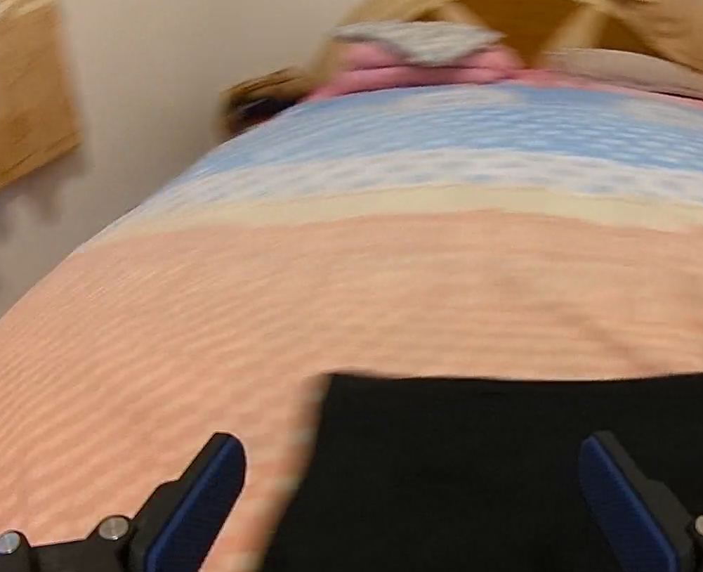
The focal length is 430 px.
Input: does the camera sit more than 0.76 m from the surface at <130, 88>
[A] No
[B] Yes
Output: B
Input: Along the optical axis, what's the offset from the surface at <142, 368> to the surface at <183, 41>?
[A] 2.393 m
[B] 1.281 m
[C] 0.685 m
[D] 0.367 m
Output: B
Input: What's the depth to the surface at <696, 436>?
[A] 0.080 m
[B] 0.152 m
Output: B
